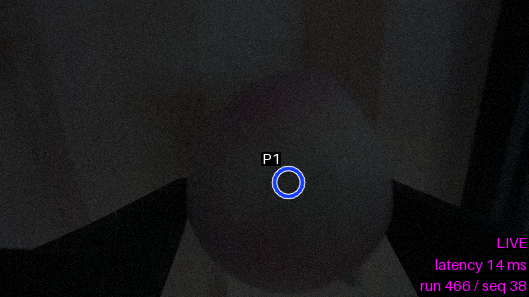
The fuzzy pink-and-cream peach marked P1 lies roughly 3 cm from the fingertips.
